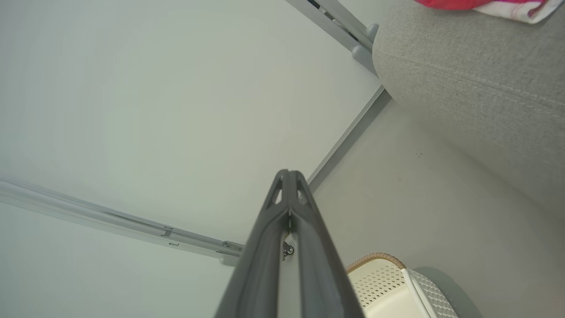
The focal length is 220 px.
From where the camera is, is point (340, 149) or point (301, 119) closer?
point (301, 119)

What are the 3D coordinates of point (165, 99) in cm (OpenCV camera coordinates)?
(-35.4, -17.4, 64.3)

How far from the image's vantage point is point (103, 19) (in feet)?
1.699

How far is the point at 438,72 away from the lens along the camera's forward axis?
0.765 feet

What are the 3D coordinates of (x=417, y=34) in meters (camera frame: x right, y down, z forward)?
(0.165, -0.151, 0.261)

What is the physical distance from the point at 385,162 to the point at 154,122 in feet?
2.364

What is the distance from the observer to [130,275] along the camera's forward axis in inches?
26.31

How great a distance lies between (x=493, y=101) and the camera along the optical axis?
0.178m

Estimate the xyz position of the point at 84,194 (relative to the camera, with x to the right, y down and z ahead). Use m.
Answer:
(-0.730, 0.136, 0.767)

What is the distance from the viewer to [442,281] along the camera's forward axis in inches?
15.40

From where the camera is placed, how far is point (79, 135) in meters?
0.657

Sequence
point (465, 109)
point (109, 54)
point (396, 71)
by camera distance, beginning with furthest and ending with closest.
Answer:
point (109, 54) → point (396, 71) → point (465, 109)

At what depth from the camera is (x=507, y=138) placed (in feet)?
0.600

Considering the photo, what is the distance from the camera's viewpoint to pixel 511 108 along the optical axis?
0.536 feet

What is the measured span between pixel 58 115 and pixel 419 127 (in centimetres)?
104.0

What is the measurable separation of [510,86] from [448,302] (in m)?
0.356

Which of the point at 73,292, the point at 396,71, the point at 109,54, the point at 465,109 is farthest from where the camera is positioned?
the point at 73,292

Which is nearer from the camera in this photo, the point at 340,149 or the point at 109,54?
the point at 109,54

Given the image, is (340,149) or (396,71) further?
(340,149)

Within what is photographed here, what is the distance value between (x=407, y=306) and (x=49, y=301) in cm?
101.9

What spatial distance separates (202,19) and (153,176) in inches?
21.70

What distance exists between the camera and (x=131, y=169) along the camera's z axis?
75.0 cm

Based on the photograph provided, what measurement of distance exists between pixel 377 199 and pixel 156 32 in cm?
74.9
